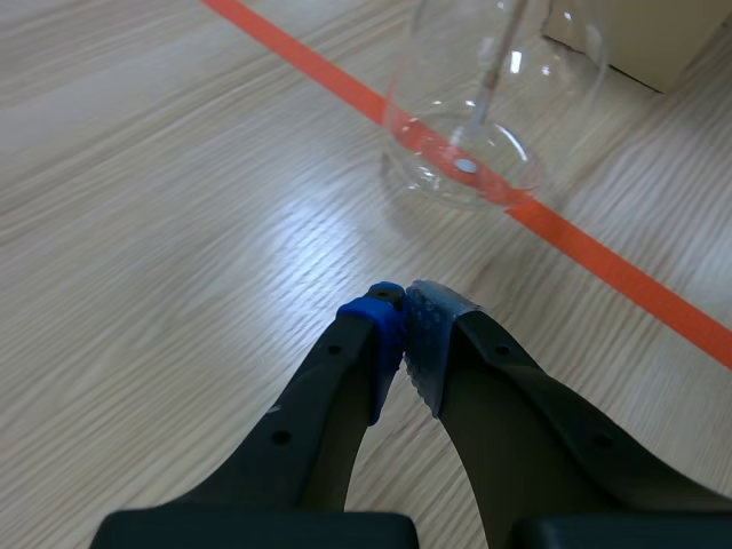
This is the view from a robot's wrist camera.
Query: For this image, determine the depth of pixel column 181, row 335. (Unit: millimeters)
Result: About 181 mm
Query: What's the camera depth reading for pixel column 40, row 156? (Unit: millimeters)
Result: About 217 mm
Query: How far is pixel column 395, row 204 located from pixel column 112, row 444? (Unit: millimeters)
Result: About 156 mm
